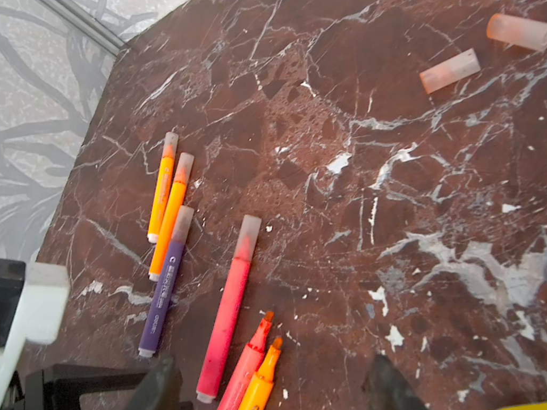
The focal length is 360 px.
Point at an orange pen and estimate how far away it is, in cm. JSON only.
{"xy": [183, 168], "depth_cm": 40.6}
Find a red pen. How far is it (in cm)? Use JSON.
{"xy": [208, 385], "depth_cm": 26.4}
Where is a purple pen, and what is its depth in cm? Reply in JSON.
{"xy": [176, 248], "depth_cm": 35.5}
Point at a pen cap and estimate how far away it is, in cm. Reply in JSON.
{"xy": [251, 223], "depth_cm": 30.9}
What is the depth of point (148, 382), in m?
0.08
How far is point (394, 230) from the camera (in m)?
0.24
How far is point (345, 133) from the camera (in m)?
0.30
